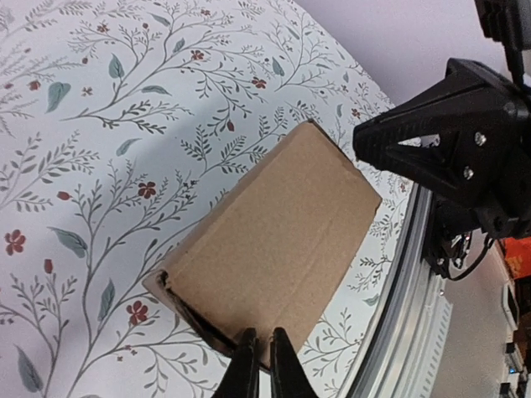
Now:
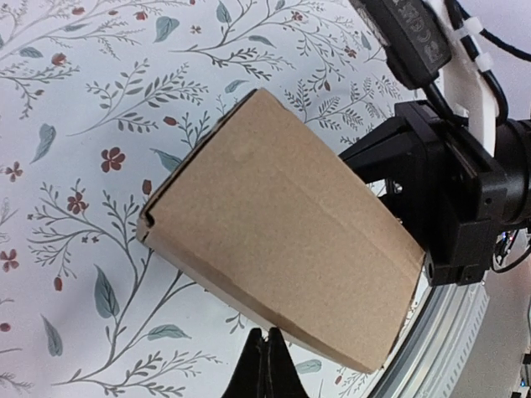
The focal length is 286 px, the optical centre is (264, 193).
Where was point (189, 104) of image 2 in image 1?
[80, 174]
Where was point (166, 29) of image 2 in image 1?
[57, 97]
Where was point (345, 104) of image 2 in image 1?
[252, 142]
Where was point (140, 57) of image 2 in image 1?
[33, 131]
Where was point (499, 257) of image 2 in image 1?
[458, 260]
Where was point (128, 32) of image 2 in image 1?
[22, 105]
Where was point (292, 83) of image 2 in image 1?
[189, 131]
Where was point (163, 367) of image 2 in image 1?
out of view
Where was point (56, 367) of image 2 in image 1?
out of view
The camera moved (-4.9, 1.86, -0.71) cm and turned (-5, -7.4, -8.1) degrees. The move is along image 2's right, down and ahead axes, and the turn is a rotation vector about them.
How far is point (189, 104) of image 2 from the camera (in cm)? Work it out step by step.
Same point in image 1: (80, 174)
Lens distortion: too large to triangulate
Depth: about 19.5 cm
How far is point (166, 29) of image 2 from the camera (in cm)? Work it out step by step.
Same point in image 1: (57, 97)
Lens distortion: too large to triangulate
Depth: about 20.0 cm
